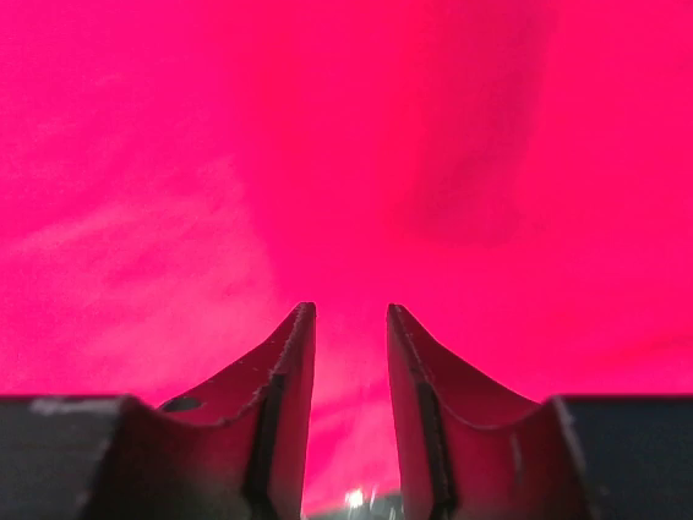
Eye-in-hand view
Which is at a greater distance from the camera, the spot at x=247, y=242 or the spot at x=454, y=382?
The spot at x=247, y=242
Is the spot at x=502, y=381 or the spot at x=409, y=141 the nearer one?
The spot at x=409, y=141
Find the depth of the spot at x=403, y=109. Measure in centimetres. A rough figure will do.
14 cm
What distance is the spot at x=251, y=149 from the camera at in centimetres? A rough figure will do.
16 cm
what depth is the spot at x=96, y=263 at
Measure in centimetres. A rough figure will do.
19 cm
